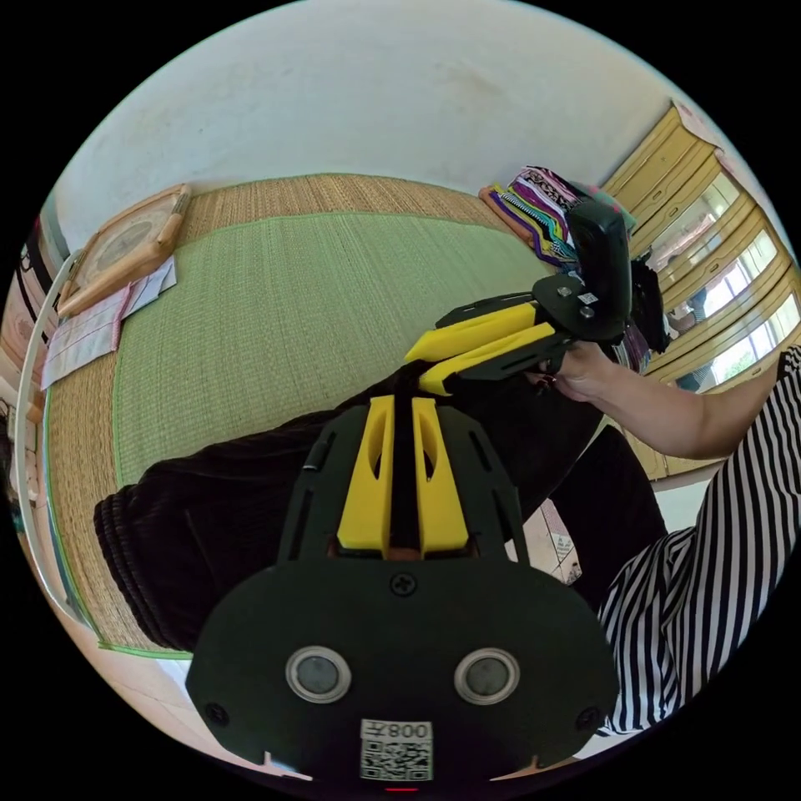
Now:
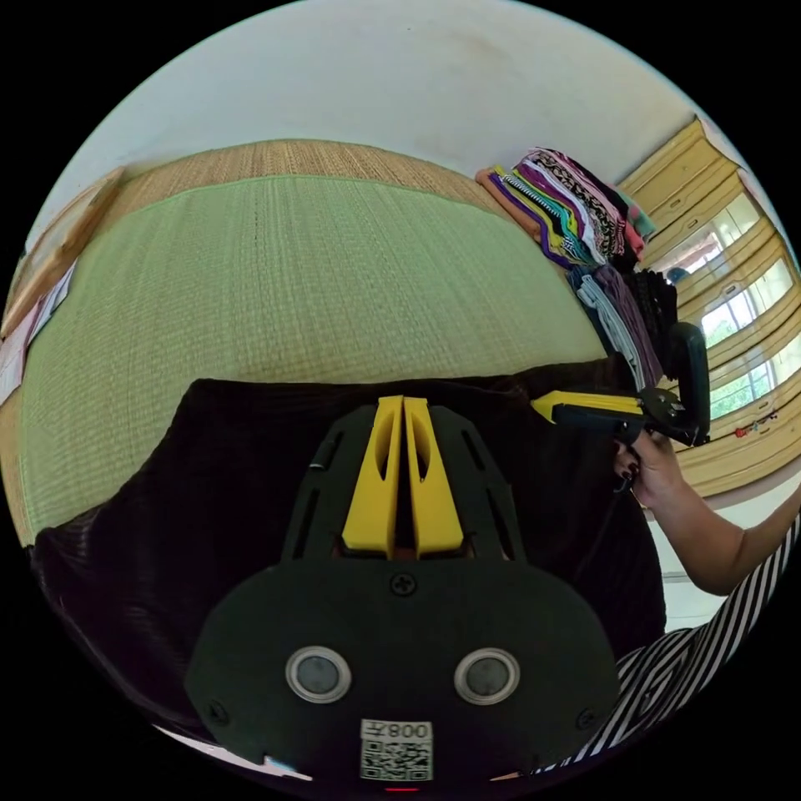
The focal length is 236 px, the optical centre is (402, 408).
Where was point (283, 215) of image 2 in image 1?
[358, 244]
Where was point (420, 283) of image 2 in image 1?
[452, 289]
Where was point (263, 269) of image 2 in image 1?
[359, 280]
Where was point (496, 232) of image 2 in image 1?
[497, 246]
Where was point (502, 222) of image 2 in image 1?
[501, 236]
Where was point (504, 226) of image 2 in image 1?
[503, 239]
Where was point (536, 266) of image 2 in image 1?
[531, 269]
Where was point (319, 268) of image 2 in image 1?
[393, 281]
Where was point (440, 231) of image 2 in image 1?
[458, 252]
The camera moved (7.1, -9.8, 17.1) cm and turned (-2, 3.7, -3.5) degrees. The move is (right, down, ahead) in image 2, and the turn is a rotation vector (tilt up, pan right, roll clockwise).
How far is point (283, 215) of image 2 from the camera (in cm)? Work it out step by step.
Match in image 1: (358, 244)
Lens distortion: too large to triangulate
Estimated depth ≈ 24.6 cm
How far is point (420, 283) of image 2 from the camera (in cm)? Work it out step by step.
Match in image 1: (452, 289)
Lens distortion: too large to triangulate
Estimated depth ≈ 30.3 cm
